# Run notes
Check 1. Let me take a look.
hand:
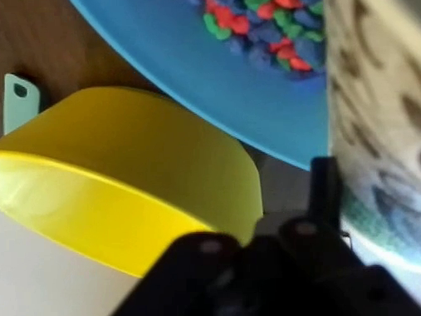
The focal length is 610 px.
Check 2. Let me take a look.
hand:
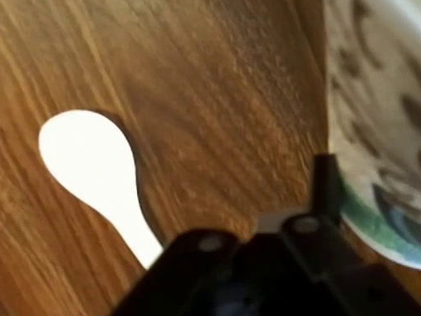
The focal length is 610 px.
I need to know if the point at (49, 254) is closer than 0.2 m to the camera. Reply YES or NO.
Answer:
NO
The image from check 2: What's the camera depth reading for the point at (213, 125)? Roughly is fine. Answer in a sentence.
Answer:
In camera coordinates, the point at (213, 125) has a depth of 0.29 m.
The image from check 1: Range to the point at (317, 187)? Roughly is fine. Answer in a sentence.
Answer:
Measured from the camera, the point at (317, 187) is 0.14 m away.
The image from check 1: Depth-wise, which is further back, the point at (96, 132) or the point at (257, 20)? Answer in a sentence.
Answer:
Of the point at (96, 132) and the point at (257, 20), the more distant from the viewpoint is the point at (96, 132).
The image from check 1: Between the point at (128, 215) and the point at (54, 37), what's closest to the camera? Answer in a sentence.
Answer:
For the point at (128, 215) versus the point at (54, 37), closer to the camera is the point at (54, 37).
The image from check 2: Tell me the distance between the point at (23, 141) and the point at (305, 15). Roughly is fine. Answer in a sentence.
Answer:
Going straight from the point at (23, 141) to the point at (305, 15) covers 0.14 m.
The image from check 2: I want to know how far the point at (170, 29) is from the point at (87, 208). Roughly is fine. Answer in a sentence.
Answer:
The vector from the point at (170, 29) to the point at (87, 208) has a length of 0.10 m.
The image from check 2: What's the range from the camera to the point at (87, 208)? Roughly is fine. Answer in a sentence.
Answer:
The depth at the point at (87, 208) is 0.31 m.
